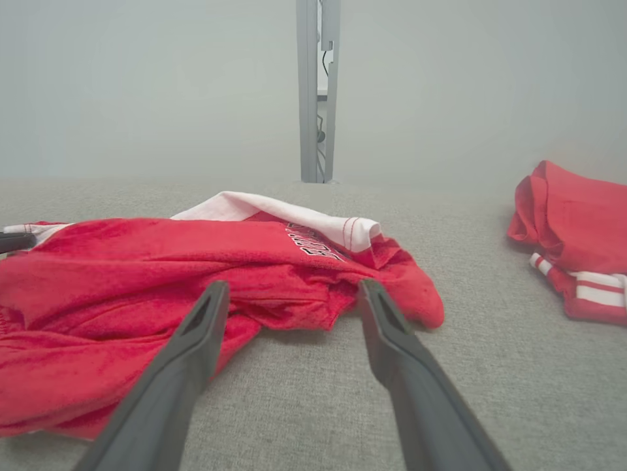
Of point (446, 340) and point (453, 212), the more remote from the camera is point (453, 212).
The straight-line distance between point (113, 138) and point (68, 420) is 78.1 centimeters.
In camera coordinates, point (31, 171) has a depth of 81.5 centimeters.
